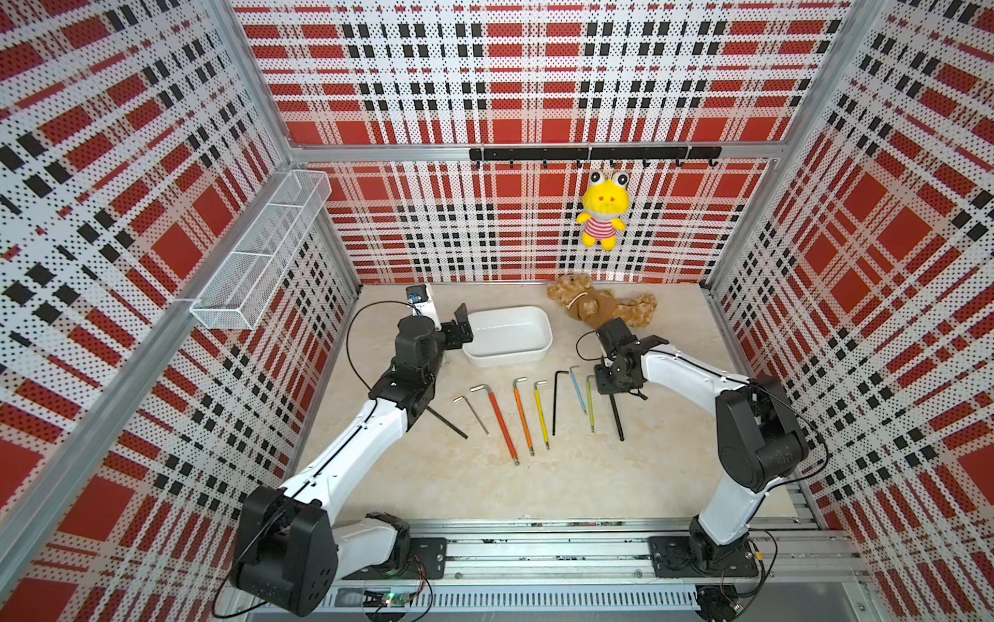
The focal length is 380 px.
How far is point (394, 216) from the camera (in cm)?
108.8
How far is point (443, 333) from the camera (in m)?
0.72
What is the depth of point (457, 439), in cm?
91.5
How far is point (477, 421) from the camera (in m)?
0.94
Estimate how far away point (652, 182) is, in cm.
101.1
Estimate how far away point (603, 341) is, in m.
0.80
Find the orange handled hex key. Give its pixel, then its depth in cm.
(523, 415), 94.4 cm
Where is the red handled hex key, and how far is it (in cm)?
(495, 407), 95.9 cm
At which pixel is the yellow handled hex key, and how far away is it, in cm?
(540, 409), 95.9 cm
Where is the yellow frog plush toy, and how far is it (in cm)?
(605, 198), 93.0 cm
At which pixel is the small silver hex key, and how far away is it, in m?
(461, 397), 0.977 m
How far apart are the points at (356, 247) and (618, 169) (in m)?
0.80
